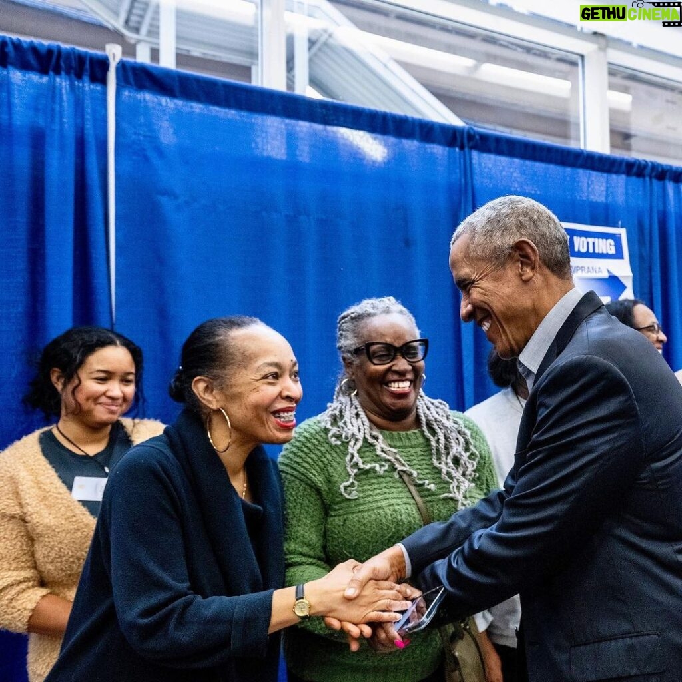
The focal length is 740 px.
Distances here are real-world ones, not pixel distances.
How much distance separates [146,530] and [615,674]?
1000 millimetres

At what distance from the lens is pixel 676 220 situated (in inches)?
172

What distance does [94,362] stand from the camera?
2.43 m

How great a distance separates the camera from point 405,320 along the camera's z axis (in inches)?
93.8

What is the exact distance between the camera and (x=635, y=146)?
16.6ft

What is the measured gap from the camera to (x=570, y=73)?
15.7 feet

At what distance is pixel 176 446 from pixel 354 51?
2.88 m

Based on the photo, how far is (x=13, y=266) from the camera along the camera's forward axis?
8.50 ft

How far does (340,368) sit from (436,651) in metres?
1.37

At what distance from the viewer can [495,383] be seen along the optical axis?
2.87 m

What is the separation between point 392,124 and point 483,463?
1.81 metres

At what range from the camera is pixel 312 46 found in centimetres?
382

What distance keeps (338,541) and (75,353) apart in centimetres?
108

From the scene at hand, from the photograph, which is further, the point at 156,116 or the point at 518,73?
the point at 518,73

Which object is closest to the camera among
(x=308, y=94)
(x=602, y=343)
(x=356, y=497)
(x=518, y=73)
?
(x=602, y=343)

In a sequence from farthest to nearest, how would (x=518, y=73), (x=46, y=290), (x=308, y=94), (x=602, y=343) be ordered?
(x=518, y=73) > (x=308, y=94) > (x=46, y=290) > (x=602, y=343)

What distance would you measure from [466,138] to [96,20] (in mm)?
1813

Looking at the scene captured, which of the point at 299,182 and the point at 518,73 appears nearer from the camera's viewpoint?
the point at 299,182

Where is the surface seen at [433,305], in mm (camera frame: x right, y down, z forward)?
(445, -171, 3527)

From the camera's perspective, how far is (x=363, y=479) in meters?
2.09

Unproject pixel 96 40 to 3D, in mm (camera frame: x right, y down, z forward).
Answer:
(-1112, -1370, 3354)

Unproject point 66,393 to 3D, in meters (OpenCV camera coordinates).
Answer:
(-0.90, 0.17, 2.41)

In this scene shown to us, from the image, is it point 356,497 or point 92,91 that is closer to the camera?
point 356,497
